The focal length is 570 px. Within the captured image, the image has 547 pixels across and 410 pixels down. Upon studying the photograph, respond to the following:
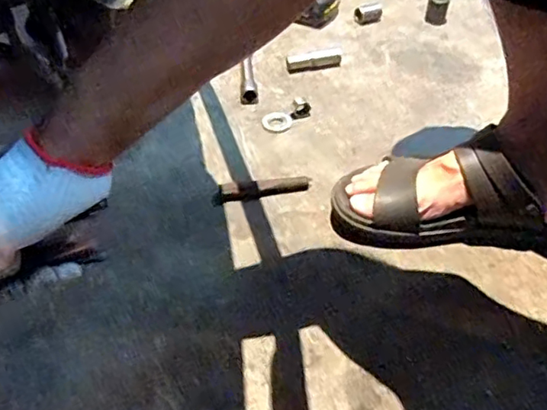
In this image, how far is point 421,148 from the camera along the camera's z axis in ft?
2.287

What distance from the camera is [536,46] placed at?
507 millimetres

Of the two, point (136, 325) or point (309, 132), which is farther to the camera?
point (309, 132)

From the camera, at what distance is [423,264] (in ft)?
1.866

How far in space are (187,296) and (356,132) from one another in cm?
31.2

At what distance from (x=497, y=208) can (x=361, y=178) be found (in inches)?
5.46

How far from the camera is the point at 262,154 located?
2.233ft

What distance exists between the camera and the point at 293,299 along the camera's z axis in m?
0.536

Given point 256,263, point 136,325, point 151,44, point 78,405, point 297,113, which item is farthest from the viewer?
point 297,113

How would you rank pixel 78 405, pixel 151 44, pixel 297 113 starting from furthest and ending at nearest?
1. pixel 297 113
2. pixel 78 405
3. pixel 151 44

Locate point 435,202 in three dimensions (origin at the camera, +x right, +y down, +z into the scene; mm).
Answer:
(158, -3, 556)

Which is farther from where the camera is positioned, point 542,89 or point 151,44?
point 542,89

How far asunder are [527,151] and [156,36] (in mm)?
369

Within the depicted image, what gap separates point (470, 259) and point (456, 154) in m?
0.108

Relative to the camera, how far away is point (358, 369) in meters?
0.488

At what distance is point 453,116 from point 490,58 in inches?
6.20

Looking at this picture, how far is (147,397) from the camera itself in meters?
0.469

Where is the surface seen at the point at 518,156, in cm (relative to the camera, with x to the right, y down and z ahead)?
(23.0, -4.5, 53.2)

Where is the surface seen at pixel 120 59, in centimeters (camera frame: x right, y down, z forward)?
(-8.8, -8.3, 32.7)

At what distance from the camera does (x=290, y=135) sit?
711mm

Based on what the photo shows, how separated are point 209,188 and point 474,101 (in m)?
0.382

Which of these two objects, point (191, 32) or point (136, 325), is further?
point (136, 325)

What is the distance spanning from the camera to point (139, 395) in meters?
0.471
